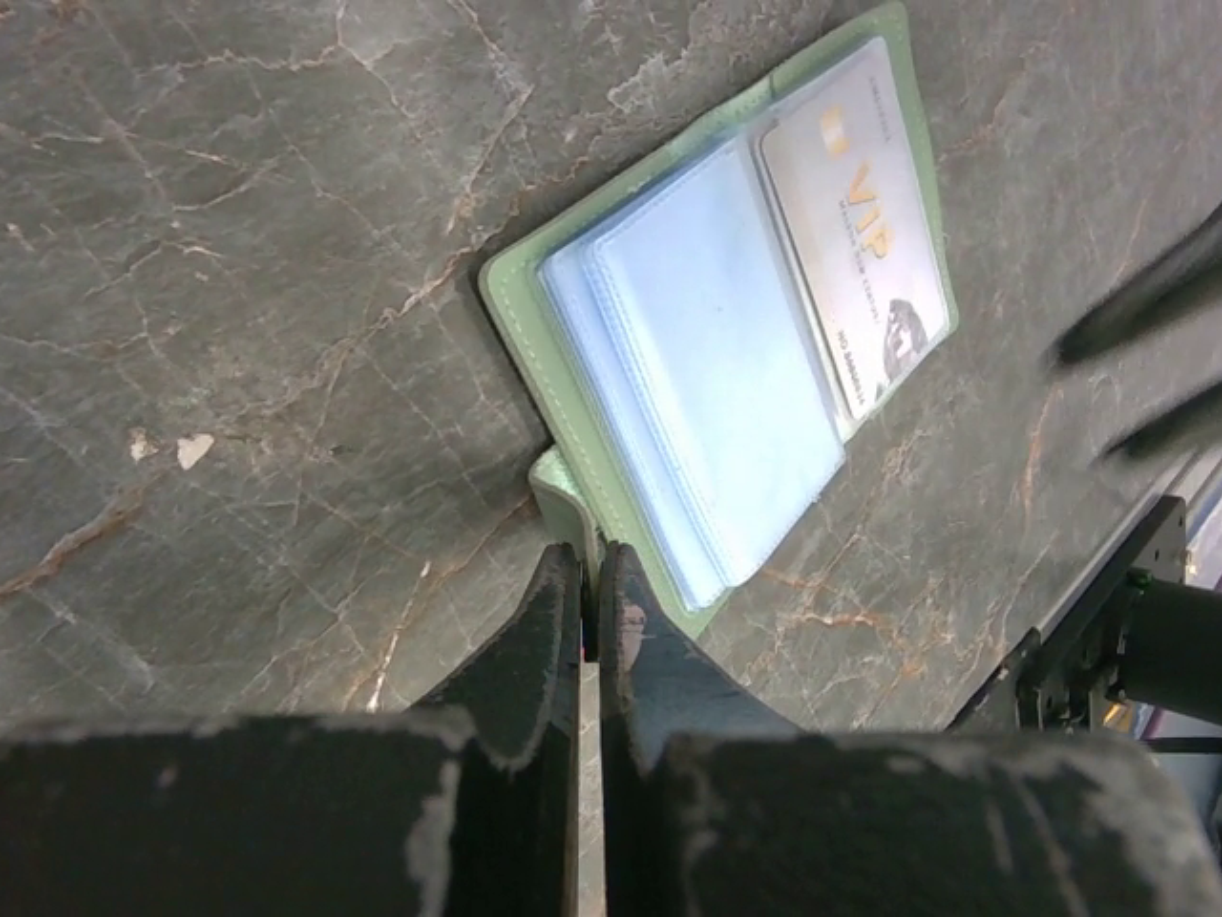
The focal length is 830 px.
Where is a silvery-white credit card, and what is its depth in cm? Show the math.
Position in the image: (835, 144)
Opposite edges: (817, 82), (890, 387)
Apparent span = √((890 − 817)² + (387 − 82)²) = 314 px
True span ≈ 8.8 cm
Distance from the camera = focal length × true span / apparent span = 830 × 8.8 / 314 = 23.3 cm
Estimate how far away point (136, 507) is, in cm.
12.8
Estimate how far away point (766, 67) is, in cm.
20.9
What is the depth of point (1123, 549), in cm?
43.2
